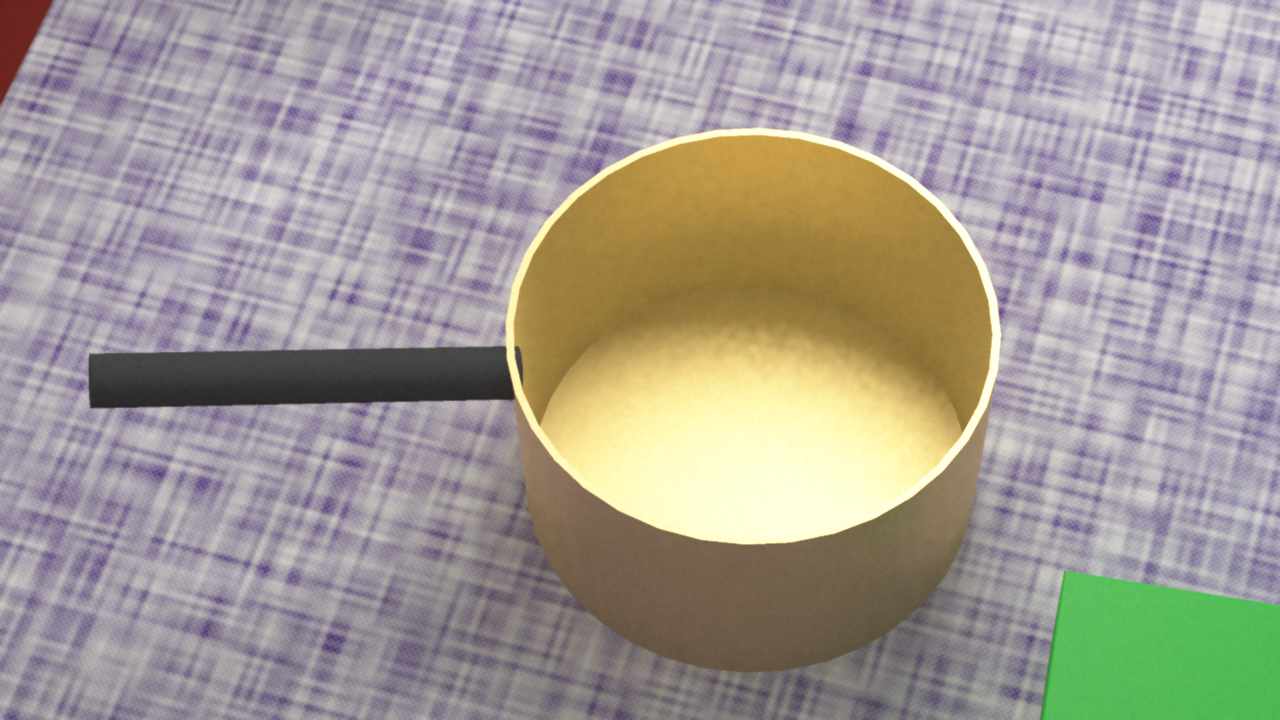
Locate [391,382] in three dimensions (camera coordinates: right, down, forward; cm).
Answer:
(-9.9, 0.9, 137.3)

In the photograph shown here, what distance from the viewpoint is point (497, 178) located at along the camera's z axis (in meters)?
1.573

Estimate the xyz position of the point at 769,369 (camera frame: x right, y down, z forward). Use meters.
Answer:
(0.057, 0.004, 1.510)

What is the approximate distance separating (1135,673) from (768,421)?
8.64 inches

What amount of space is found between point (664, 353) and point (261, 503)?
189 millimetres

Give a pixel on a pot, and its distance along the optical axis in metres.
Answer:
[708,394], 1.504 metres

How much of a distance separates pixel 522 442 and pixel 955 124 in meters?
0.298

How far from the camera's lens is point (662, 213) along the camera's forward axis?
1.475 meters

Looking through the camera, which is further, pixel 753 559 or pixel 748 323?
pixel 748 323

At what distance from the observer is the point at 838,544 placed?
134.8cm

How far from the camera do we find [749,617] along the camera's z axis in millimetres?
1391

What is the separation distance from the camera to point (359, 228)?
1.560 m

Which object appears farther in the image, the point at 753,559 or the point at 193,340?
the point at 193,340

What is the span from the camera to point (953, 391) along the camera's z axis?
1.490m

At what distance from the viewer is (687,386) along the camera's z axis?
150.6 cm

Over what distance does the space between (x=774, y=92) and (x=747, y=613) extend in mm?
308

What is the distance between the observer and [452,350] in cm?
138.4
